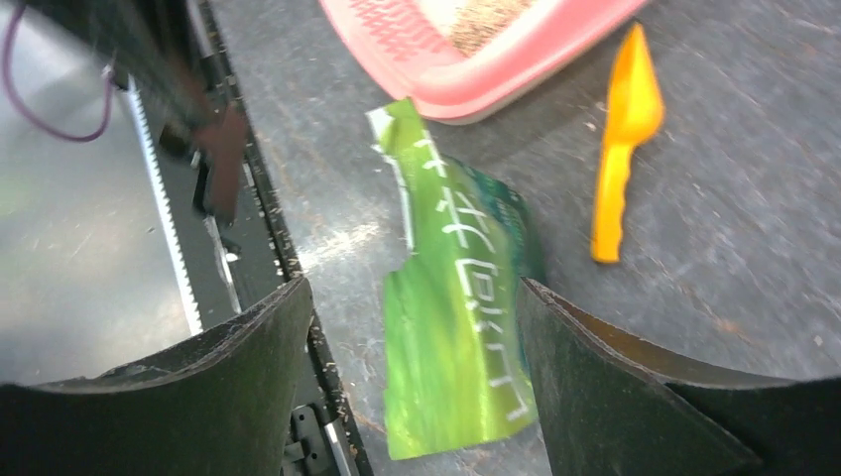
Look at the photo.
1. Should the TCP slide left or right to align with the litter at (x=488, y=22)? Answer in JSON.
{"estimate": "right"}
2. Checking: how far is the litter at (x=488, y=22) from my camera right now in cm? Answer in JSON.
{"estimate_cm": 48.3}
